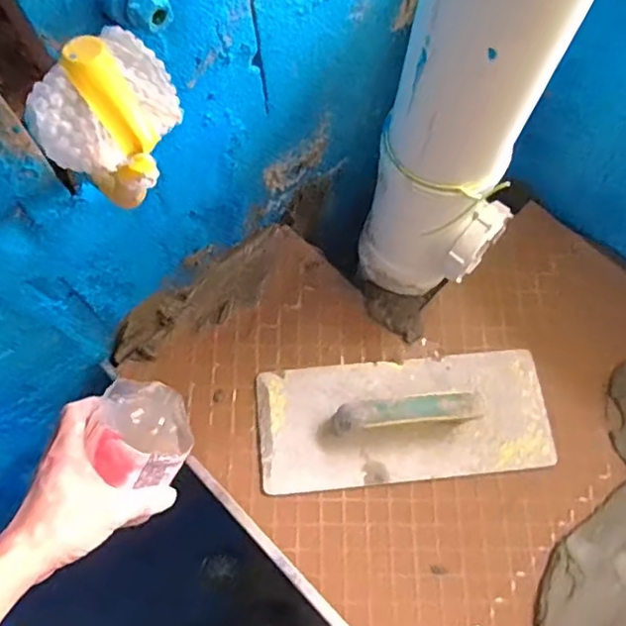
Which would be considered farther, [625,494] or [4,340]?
[625,494]

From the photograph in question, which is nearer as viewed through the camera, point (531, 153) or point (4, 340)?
point (4, 340)

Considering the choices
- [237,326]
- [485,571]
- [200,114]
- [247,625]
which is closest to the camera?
[200,114]

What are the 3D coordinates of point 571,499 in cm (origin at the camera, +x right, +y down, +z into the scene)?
(29.2, 21.2, 64.5)

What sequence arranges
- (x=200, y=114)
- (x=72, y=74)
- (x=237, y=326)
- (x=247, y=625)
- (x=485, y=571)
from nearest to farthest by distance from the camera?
(x=72, y=74) → (x=200, y=114) → (x=485, y=571) → (x=237, y=326) → (x=247, y=625)

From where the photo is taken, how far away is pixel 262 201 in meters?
0.693

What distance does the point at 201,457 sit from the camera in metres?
0.649

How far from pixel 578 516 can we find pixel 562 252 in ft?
1.090

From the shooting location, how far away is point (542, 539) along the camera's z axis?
2.055ft

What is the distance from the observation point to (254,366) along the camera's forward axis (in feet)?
2.252

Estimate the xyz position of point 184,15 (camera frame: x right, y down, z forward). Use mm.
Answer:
(-90, -209, 400)

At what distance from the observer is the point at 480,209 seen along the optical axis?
57.8 centimetres

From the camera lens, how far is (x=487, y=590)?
1.989 ft

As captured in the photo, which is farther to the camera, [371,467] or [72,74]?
[371,467]

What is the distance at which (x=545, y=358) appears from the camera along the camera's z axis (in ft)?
2.302

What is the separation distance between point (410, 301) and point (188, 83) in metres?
0.389

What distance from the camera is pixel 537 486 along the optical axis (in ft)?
2.128

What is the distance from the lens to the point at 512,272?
2.439ft

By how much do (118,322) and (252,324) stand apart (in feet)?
0.517

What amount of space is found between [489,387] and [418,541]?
0.195 meters

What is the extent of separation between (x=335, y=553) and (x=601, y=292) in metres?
0.465

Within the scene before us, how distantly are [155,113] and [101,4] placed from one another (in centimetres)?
11.4

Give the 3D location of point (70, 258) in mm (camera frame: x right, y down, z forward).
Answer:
(-213, -48, 500)
